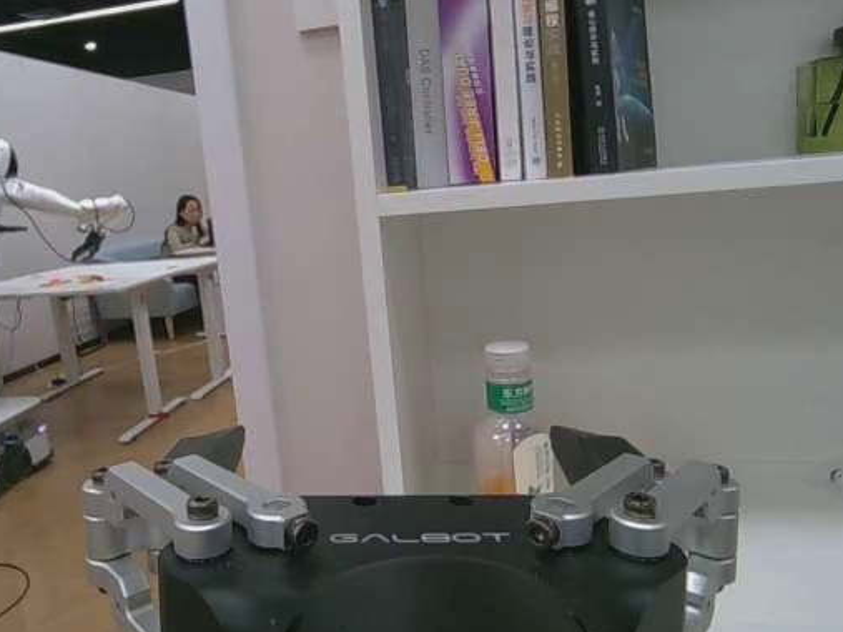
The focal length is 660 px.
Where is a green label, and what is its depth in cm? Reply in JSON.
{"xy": [507, 399], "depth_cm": 56.4}
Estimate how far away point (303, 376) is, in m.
0.84
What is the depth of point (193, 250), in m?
4.90
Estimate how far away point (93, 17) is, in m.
5.69
